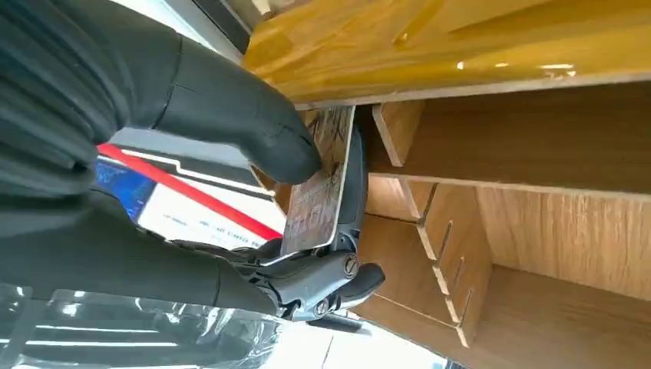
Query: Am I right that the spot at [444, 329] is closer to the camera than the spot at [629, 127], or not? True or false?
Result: False
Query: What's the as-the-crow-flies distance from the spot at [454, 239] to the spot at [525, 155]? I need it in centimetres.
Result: ~5.7 centimeters
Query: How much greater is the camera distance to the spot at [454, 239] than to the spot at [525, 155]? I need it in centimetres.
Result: ~4.5 centimeters
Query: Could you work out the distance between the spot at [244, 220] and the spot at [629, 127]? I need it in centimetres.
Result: ~100.8 centimeters
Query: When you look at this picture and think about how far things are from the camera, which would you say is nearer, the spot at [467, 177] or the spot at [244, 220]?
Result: The spot at [467, 177]
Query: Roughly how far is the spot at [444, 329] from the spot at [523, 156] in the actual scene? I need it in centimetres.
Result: ~14.0 centimeters
